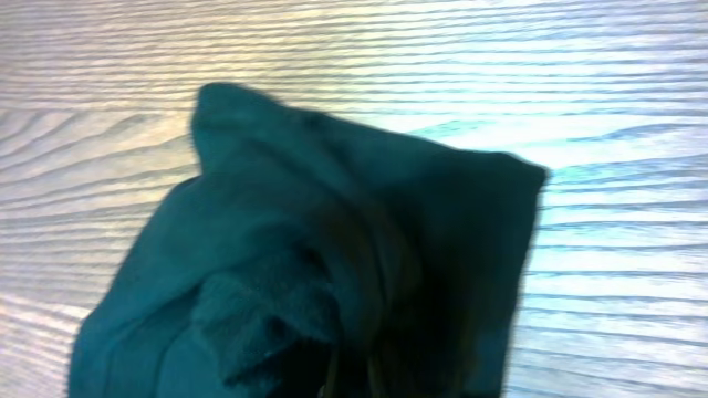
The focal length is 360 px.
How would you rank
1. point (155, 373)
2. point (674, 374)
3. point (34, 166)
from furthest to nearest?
point (34, 166), point (155, 373), point (674, 374)

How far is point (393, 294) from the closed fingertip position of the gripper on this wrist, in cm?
5.6

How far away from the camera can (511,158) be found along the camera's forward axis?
0.505 feet

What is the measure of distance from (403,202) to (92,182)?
190mm

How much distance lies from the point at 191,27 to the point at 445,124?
156 mm

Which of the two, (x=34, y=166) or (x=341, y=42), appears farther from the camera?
(x=34, y=166)

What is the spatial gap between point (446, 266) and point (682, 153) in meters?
0.100

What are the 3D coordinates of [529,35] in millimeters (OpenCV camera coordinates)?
(78, -71, 156)

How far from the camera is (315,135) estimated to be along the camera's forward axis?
0.173 m

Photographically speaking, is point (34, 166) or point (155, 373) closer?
point (155, 373)

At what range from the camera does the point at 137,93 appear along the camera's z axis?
0.213 m

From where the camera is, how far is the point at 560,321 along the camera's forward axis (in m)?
0.144

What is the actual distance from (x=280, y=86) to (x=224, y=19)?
0.185 feet

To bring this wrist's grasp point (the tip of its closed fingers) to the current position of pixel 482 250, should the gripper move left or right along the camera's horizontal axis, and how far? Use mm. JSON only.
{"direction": "right", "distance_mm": 56}

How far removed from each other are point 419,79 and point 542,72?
52mm

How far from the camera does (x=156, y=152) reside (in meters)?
0.206

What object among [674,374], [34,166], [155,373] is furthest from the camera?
[34,166]

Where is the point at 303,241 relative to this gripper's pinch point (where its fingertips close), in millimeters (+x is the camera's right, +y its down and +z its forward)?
(-19, -16, 55)

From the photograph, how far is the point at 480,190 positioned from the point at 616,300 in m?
0.067

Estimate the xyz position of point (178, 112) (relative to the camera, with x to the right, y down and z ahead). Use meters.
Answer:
(-0.098, -0.049, 0.204)

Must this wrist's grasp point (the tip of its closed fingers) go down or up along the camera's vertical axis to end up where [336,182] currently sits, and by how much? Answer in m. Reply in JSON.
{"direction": "up", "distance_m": 0.042}

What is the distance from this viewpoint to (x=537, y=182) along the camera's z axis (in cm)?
15.1

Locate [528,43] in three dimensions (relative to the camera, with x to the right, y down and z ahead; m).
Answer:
(0.078, -0.067, 0.156)

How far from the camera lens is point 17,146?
23.8cm

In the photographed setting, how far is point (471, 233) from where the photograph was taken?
15.4 centimetres

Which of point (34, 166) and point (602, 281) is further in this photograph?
point (34, 166)

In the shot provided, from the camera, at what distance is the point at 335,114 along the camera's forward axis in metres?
0.178
